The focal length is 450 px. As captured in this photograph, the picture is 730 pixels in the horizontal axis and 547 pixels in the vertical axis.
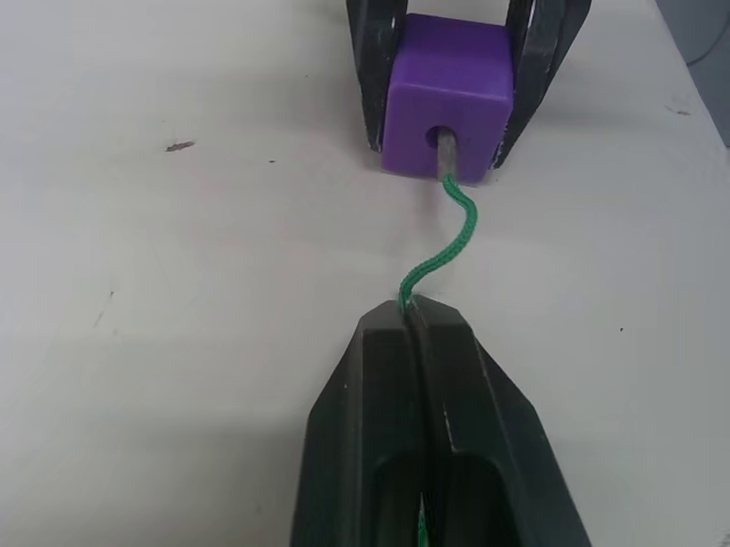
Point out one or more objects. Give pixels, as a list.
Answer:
- lace [443,252]

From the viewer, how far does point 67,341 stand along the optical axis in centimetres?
9.4

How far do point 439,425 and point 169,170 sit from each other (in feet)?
0.322

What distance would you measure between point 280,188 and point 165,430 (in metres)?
0.064

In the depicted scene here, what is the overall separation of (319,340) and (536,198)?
0.072 m

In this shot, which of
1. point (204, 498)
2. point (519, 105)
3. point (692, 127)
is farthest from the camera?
point (692, 127)

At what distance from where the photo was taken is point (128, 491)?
0.263 feet

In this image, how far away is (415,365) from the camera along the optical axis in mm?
74

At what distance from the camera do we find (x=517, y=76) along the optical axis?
0.346 feet

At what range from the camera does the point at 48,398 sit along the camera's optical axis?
87 millimetres

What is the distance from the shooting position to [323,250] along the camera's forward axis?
109 mm

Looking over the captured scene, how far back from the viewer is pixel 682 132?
14.4 cm

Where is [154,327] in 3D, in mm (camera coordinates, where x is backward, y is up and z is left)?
(-97, -12, 46)

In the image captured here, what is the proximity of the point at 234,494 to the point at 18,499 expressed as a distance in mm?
37

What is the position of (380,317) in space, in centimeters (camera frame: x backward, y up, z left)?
(-8.9, -0.9, -0.3)

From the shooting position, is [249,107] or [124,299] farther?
[249,107]

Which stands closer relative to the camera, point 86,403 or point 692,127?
point 86,403

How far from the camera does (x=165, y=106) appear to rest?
13.2cm
